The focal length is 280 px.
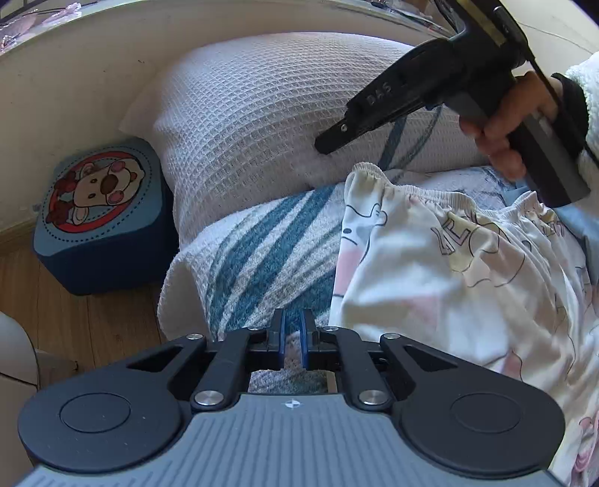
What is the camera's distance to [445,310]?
15.4 cm

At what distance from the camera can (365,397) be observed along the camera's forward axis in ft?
0.195

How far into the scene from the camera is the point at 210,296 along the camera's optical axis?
0.191m

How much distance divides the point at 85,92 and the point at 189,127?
1.106 feet

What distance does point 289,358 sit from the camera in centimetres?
15.5

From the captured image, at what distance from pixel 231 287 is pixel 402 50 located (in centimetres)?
44.1

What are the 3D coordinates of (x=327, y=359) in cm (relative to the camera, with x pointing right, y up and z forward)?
(1.3, -4.0, 9.5)

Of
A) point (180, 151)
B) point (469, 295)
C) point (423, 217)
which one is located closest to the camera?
point (469, 295)

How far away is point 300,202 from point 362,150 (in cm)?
9.0

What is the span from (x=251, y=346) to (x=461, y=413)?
2.90 inches

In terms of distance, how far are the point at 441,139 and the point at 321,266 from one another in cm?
24.8

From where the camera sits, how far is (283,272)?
0.179 m

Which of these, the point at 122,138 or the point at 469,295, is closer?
the point at 469,295

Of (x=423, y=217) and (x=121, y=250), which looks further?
(x=121, y=250)

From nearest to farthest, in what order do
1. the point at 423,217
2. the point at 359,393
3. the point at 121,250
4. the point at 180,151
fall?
the point at 359,393, the point at 423,217, the point at 180,151, the point at 121,250

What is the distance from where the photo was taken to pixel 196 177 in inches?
9.44

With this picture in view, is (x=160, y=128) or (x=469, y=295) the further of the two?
(x=160, y=128)

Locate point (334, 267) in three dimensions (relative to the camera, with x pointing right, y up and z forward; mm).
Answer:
(28, -12, 182)

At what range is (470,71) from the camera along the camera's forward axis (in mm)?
122

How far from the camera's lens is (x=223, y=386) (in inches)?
2.54

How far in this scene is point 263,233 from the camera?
19.9 cm

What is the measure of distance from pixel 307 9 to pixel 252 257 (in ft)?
1.636

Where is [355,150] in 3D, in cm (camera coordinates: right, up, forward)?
(6.2, 9.5, 25.4)
